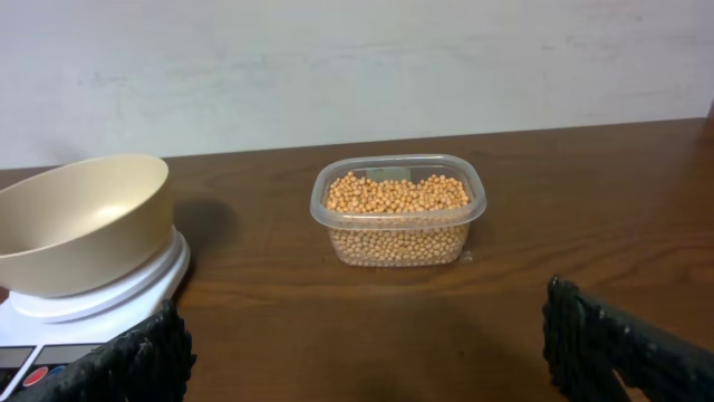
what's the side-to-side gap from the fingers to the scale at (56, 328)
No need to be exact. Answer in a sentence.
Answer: The lateral shift required before the jaws line up with the scale at (56, 328) is 24cm to the left.
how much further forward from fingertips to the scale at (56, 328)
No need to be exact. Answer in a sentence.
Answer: Looking down the gripper's axis, the fingertips are behind the scale at (56, 328) by 15cm.
